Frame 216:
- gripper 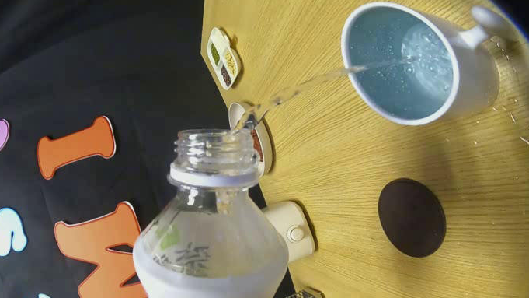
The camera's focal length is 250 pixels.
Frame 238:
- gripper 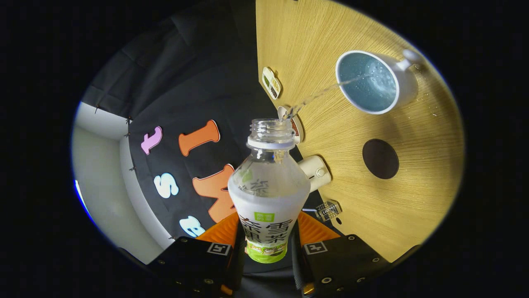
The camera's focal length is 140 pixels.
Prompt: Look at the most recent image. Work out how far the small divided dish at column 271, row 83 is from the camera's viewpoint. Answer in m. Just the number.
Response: 0.561

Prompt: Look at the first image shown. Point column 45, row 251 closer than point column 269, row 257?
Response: No.

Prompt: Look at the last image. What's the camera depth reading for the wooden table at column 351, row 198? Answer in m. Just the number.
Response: 0.421

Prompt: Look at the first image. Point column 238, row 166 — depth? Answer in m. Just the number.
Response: 0.082

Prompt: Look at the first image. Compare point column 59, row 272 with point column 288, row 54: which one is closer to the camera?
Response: point column 288, row 54

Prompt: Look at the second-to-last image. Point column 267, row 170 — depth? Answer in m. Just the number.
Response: 0.630

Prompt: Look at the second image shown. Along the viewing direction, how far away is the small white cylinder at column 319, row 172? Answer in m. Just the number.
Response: 0.460

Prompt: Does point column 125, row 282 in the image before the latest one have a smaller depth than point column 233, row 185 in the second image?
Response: No.

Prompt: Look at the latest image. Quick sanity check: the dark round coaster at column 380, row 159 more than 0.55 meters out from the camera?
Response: No.

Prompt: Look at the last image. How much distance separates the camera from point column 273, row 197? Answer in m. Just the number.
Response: 0.075

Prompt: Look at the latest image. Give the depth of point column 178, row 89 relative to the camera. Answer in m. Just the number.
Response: 0.823

